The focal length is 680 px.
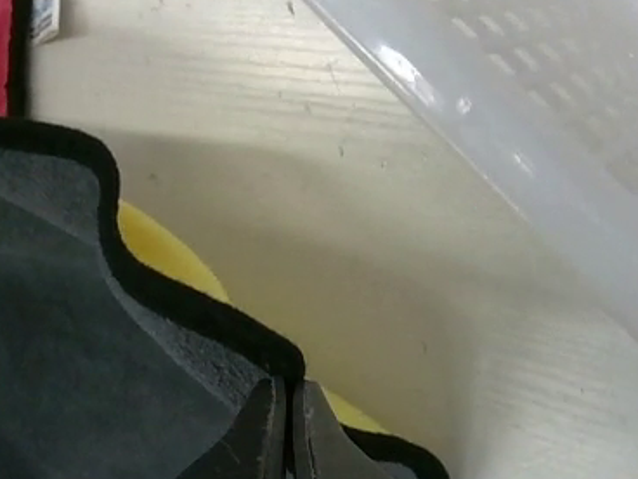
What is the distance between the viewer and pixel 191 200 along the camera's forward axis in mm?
279

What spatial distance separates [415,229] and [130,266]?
0.108 metres

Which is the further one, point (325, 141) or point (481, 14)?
point (325, 141)

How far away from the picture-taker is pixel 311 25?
0.808 ft

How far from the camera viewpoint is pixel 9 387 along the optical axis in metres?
0.321

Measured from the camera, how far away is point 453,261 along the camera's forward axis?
0.234 metres

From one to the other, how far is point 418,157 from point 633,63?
0.254 ft

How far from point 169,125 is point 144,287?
13.1cm

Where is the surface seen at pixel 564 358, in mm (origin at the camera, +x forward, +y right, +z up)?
(222, 80, -39)

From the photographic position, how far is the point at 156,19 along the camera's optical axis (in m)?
0.275

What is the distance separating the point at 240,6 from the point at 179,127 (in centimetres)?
5.2

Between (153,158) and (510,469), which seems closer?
(510,469)

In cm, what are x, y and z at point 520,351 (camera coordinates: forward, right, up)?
(22.7, 6.7, -3.7)

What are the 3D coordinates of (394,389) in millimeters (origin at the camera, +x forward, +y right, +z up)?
(249, 28, -55)

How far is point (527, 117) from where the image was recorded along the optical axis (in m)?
0.123

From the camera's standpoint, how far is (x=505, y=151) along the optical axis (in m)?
0.122

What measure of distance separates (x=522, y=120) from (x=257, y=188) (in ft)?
0.505

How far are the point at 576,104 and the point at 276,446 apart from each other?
0.278 feet

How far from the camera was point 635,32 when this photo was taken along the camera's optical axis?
194 mm

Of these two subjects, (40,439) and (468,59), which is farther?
(40,439)

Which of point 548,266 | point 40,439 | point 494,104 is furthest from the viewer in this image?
point 40,439

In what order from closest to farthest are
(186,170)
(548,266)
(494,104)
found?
(494,104)
(548,266)
(186,170)

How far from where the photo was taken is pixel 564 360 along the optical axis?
0.727 feet
